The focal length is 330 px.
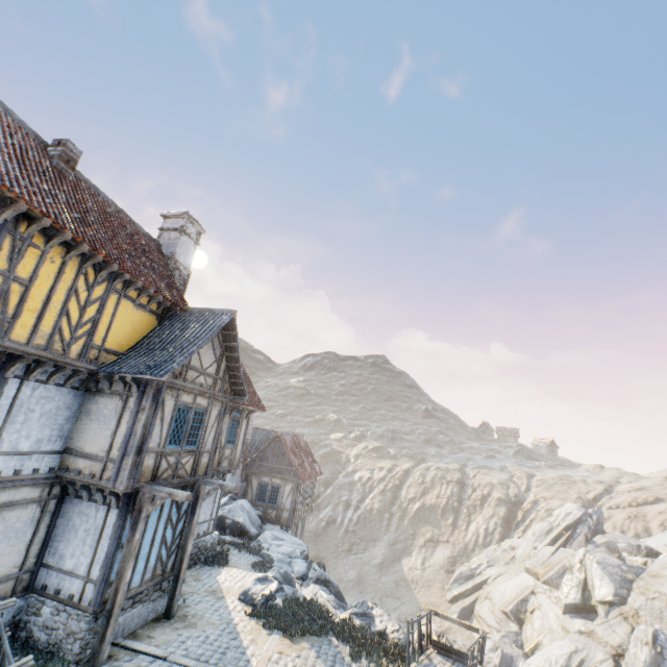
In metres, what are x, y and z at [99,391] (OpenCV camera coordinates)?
(-6.99, 1.73, 9.96)

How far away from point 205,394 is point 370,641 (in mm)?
9682

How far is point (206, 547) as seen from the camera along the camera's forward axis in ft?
50.3

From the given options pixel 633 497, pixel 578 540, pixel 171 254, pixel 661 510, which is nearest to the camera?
pixel 171 254

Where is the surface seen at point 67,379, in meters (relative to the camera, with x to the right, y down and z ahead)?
(-7.50, 1.31, 9.40)

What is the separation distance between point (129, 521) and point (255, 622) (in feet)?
18.3

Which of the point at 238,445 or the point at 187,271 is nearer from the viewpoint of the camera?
the point at 187,271

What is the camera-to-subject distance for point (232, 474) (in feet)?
77.7

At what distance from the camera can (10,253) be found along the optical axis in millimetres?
7320

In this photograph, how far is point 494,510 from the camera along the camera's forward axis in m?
46.6

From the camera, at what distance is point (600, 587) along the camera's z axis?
24.6m

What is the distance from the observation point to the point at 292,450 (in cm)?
2505

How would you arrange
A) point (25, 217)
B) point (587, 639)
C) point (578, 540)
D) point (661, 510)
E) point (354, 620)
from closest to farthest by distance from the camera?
point (25, 217) < point (354, 620) < point (587, 639) < point (578, 540) < point (661, 510)

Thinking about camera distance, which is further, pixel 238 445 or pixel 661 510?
pixel 661 510

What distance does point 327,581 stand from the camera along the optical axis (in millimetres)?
14938

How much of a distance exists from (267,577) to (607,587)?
26.7 m

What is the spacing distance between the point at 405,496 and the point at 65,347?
2089 inches

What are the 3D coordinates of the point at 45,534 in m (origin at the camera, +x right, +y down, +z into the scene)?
(-8.02, 5.58, 9.28)

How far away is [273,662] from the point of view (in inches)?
365

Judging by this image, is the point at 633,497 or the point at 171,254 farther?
the point at 633,497

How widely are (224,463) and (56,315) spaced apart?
32.5ft

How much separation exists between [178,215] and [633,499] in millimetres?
62490

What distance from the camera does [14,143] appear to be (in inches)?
324
